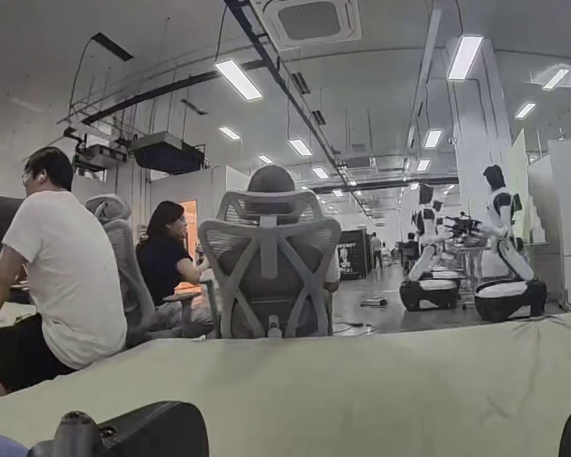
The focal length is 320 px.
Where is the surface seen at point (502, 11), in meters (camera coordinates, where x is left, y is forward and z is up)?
(-3.479, 4.016, 4.112)

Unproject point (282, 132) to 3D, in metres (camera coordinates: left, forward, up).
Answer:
(0.151, 8.053, 2.409)

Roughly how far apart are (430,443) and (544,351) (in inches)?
18.64

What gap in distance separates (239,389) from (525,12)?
680.7 cm

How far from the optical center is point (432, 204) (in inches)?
144.57

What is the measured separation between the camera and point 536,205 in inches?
115.48

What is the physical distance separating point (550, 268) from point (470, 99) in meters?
4.217

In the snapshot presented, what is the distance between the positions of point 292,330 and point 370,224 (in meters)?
6.809

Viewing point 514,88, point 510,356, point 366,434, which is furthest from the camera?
point 514,88

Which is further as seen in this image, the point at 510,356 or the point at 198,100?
the point at 198,100

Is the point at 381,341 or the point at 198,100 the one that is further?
the point at 198,100

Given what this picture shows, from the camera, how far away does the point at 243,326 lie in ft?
4.107

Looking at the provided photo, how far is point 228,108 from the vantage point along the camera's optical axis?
7.491 m

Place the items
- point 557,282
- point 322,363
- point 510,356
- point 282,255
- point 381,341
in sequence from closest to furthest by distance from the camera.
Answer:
1. point 510,356
2. point 322,363
3. point 381,341
4. point 282,255
5. point 557,282

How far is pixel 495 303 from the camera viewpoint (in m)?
2.404

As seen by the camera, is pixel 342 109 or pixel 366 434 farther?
pixel 342 109

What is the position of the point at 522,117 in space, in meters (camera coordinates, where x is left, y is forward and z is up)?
(-5.037, 5.497, 2.678)

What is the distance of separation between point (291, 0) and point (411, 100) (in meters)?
5.356

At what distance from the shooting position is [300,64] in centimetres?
645.9

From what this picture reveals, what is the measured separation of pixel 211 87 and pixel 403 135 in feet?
16.223

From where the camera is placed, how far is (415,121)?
663.5cm

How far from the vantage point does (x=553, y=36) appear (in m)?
4.126

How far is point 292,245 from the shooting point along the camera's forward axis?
113.4 cm
